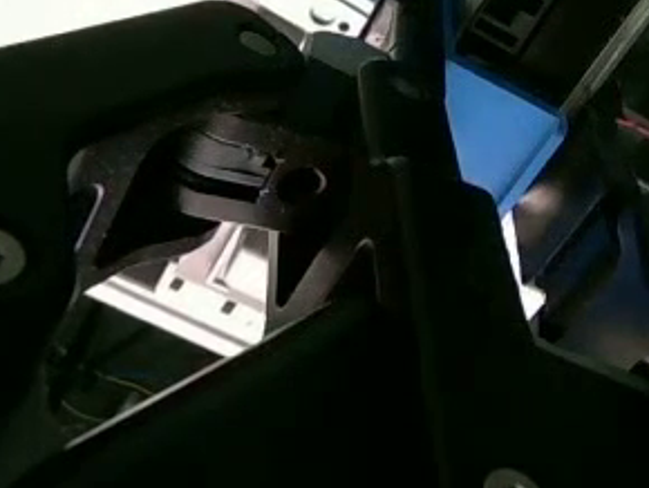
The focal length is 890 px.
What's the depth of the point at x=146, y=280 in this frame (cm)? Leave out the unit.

64.2

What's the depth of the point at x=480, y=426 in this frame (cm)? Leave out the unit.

7.2

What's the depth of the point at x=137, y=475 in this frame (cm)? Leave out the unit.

6.6

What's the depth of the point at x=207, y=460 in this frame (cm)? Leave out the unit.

6.9

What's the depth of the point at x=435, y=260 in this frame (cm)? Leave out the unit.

8.5

